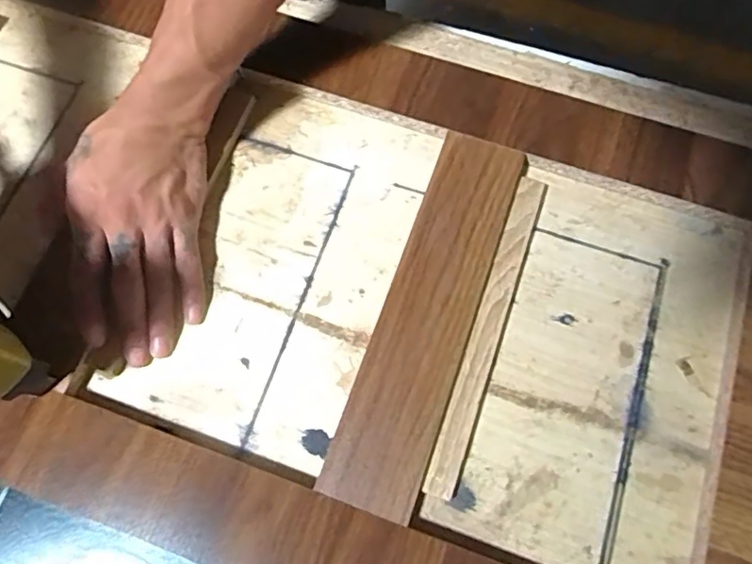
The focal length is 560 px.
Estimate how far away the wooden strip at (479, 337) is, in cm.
38.5
